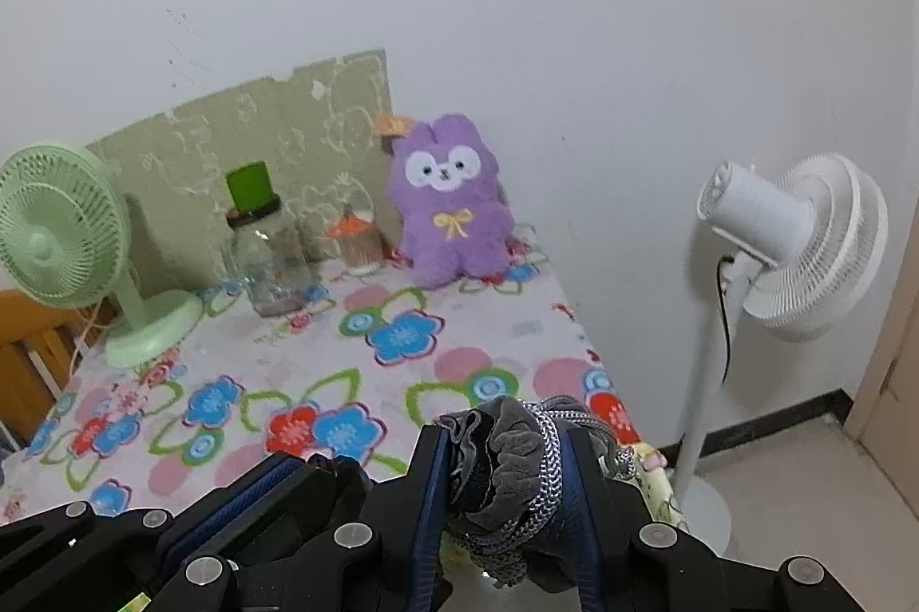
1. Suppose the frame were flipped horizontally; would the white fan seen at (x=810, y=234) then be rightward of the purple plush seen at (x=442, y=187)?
No.
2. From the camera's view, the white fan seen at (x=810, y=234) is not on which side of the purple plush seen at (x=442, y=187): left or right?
Left.
